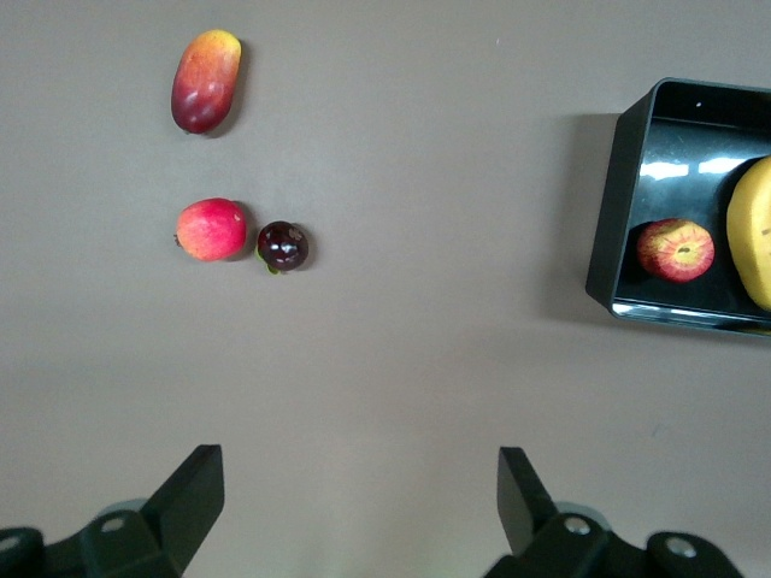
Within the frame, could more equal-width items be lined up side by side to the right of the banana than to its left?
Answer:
no
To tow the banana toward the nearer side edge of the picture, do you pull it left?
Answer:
no
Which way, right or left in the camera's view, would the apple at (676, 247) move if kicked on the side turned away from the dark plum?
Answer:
left
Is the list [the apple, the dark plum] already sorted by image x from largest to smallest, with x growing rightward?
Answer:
yes
